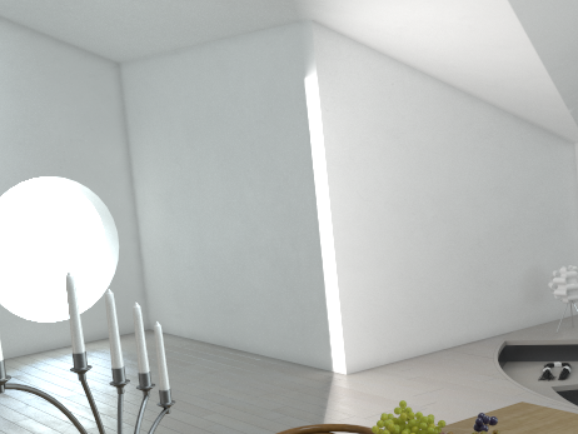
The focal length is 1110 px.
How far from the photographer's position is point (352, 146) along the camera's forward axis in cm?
820

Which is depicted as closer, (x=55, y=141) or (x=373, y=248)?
(x=373, y=248)

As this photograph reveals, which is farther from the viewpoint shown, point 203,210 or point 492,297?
point 203,210

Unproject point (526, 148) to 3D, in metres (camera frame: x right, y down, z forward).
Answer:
(1.97, -0.57, 9.15)

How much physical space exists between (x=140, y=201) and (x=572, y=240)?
4.11m

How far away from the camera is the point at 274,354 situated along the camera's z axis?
9039 millimetres

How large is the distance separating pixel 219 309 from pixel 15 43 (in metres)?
3.10

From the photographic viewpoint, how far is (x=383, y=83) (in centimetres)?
834

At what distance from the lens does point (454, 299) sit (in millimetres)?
8760

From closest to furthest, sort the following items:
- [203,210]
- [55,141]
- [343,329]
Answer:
[343,329]
[203,210]
[55,141]

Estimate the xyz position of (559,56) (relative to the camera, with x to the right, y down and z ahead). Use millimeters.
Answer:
(1885, -1114, 7658)

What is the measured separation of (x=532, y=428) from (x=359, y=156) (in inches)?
185

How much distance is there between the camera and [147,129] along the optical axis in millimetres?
10478

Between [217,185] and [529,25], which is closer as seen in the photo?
[529,25]

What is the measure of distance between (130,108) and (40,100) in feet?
2.78

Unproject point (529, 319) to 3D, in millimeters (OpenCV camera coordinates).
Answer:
(2018, 859, 9212)

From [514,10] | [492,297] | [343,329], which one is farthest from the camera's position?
[492,297]

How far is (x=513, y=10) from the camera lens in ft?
22.4

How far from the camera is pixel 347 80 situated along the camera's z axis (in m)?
8.16

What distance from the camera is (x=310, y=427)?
426cm

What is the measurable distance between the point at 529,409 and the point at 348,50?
4.68 metres

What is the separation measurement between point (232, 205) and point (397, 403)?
107 inches

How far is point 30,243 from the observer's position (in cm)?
1751
